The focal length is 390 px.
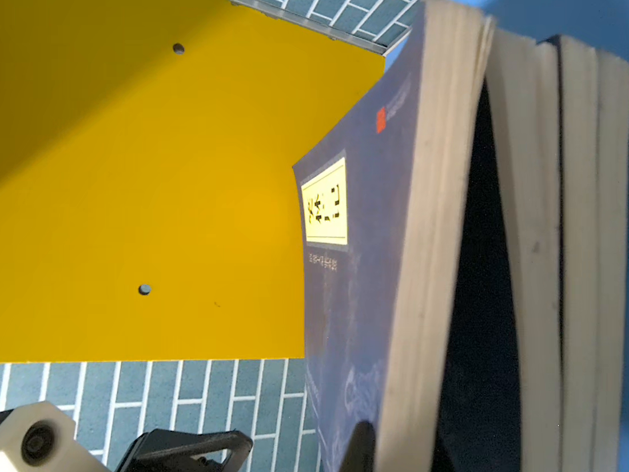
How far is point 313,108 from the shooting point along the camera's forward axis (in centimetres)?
25.7

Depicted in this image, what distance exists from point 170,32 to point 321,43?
0.291ft

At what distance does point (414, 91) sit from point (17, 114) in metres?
0.224

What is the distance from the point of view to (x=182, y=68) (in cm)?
23.8

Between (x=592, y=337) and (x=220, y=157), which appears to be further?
(x=220, y=157)

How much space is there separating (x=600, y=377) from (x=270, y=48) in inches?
9.40

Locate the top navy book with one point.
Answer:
(367, 228)

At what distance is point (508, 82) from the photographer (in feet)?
0.245

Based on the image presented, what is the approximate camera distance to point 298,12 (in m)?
0.647

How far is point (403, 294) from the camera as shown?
2.60 inches

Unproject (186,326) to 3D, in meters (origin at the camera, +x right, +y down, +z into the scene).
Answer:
(-0.069, 0.048, 0.242)

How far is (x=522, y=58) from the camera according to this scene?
0.076 meters

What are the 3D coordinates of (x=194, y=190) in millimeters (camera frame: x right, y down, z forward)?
(-66, -25, 241)

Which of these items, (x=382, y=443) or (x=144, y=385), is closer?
(x=382, y=443)

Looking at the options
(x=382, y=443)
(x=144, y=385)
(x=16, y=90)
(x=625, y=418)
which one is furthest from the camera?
(x=144, y=385)

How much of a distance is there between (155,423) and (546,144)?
2.281 feet

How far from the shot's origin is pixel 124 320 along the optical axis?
234mm

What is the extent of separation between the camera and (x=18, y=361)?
22.4 cm
